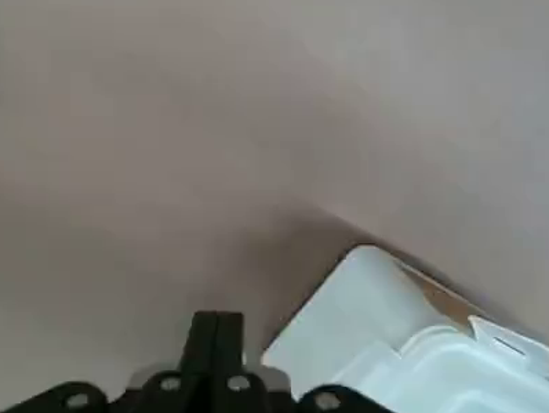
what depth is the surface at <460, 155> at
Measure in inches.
About 15 inches
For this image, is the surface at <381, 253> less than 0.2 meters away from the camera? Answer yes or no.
No
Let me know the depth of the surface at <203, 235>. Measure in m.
About 0.36 meters
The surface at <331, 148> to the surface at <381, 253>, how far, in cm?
About 9 centimeters
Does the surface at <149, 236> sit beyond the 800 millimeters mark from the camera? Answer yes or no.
No
